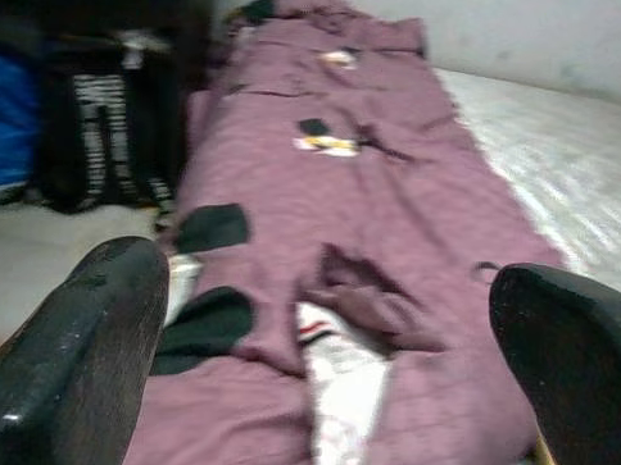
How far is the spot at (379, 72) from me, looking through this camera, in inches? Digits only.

43.5

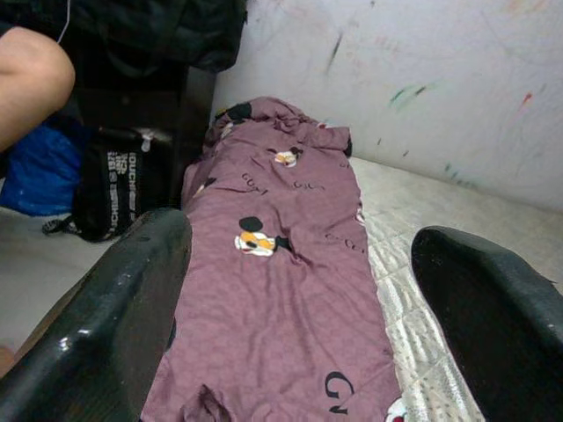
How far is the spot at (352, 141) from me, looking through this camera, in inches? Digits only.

55.7

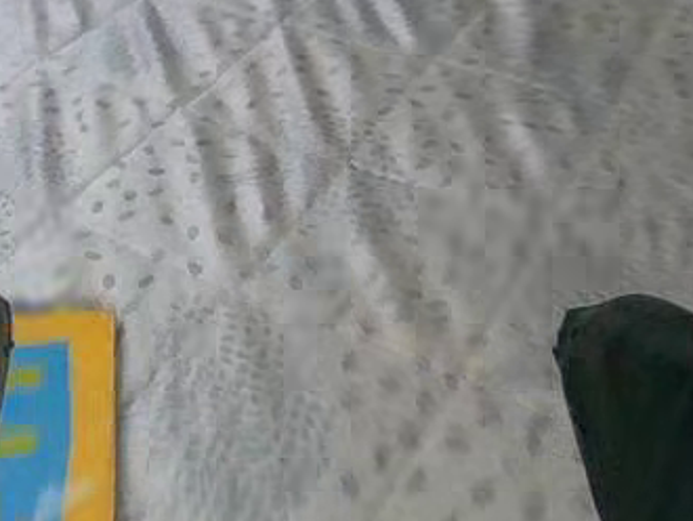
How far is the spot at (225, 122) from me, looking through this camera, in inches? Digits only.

16.9

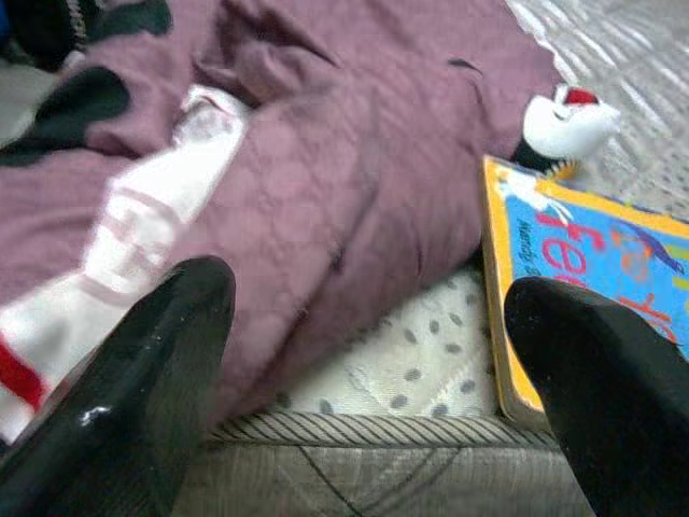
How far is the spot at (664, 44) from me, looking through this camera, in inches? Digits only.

21.2

